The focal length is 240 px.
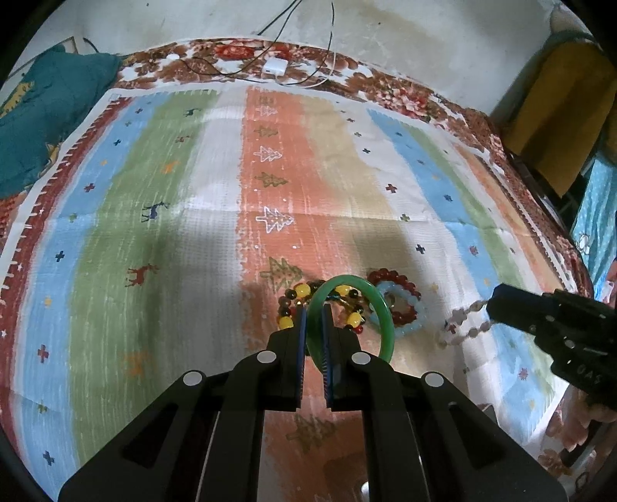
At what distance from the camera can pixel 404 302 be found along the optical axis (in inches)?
9.83

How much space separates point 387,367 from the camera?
7.2 cm

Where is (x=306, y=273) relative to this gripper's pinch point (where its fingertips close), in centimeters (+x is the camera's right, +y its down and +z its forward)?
(-0.6, -1.7, 10.8)

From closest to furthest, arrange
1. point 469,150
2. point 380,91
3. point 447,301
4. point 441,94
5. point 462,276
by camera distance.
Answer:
point 447,301
point 462,276
point 380,91
point 469,150
point 441,94

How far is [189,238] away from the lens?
21.9cm

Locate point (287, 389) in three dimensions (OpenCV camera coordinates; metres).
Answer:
(-0.008, 0.044, 0.068)

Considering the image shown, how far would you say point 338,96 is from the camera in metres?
0.546

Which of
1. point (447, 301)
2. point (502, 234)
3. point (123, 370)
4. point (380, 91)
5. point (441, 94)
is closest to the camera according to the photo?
point (123, 370)

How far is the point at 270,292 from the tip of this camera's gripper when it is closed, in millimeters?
94

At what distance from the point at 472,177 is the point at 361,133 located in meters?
0.365

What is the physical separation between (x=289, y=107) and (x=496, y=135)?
1.058 meters

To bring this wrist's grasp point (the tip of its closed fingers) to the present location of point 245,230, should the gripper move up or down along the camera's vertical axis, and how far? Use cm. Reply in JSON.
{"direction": "up", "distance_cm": 6.1}

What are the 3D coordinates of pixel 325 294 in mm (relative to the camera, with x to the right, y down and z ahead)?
(7, 22, 132)

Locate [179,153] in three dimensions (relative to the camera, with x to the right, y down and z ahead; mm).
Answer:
(-193, -147, 281)

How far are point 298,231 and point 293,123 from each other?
260mm

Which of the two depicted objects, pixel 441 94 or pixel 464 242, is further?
pixel 441 94

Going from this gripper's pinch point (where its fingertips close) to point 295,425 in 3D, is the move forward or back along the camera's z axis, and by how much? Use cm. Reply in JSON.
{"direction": "forward", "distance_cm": 2.4}

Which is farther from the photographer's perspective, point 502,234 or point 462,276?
point 502,234

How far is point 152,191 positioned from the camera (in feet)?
0.771

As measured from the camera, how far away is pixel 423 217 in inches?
13.61

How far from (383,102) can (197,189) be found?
66.5 cm

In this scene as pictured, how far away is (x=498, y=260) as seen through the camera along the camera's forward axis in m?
0.363

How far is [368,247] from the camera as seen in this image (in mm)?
280

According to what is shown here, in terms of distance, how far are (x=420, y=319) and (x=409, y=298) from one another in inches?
1.12

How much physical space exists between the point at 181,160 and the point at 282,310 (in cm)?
24.7

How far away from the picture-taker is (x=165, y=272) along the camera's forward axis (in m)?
0.192

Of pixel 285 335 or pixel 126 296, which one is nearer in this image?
pixel 285 335
